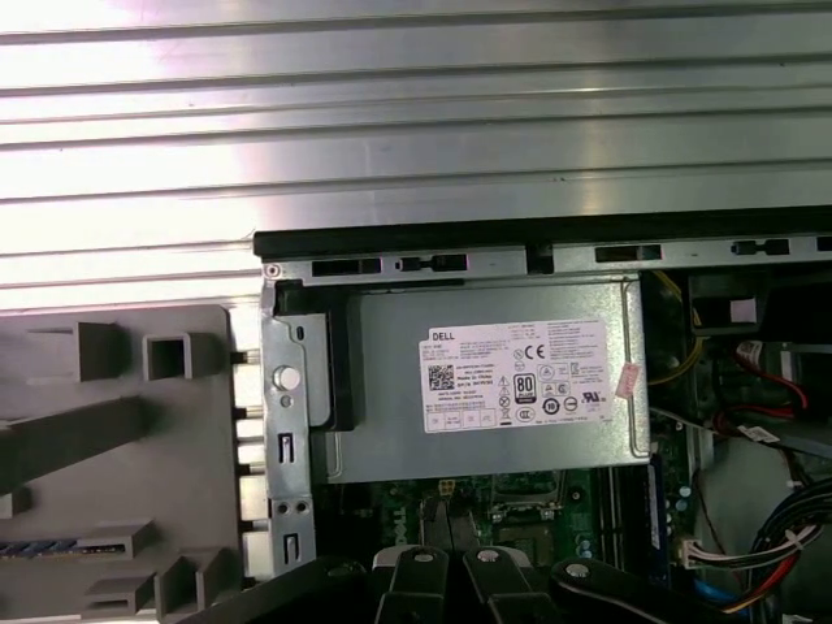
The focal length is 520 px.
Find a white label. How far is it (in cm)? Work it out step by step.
Position in the image: (507, 376)
Edges: (421, 381), (606, 368)
Size in pixels = sqrt((606 - 421)^2 + (381 - 368)^2) = 185 px
Real size ≈ 7.7 cm
Distance = focal length * real size / size in pixels = 520 * 7.7 / 185 = 21.6 cm
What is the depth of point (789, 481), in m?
0.32
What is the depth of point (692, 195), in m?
0.38
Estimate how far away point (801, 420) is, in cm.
28.6
